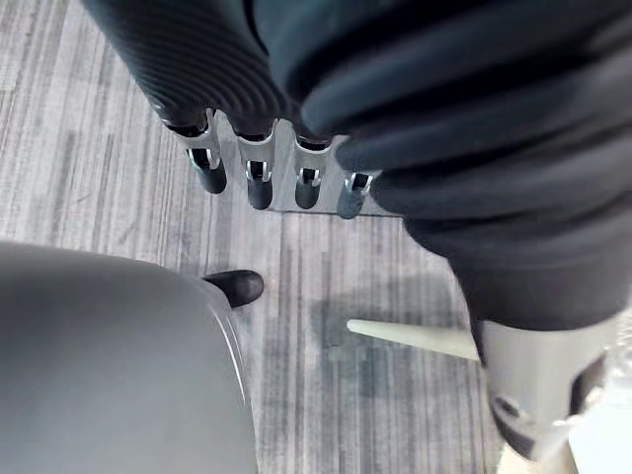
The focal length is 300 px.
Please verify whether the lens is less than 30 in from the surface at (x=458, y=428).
yes
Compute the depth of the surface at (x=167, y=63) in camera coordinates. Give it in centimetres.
6.8 cm
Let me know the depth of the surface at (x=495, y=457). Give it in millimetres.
586 mm
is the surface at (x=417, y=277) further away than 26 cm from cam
yes
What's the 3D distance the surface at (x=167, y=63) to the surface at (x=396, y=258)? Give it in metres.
0.598 m
